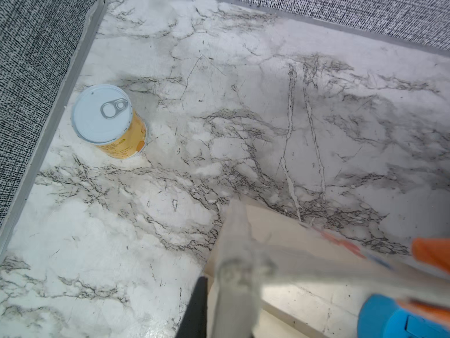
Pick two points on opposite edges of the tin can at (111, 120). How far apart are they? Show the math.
Actual size ≈ 6.8 cm
Edge pixels: (96, 145), (127, 95)
Size in pixels = √((127 − 96)² + (145 − 95)²) = 59 px
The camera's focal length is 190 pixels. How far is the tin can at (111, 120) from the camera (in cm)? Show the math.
Depth = focal length × actual size / size in pixels = 190 × 6.8 / 59 = 21.9 cm
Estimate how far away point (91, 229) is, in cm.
26.8
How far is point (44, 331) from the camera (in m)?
0.246
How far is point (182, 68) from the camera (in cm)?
31.3
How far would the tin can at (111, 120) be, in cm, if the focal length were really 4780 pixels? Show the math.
Depth = focal length × actual size / size in pixels = 4780 × 6.8 / 59 = 550.9 cm
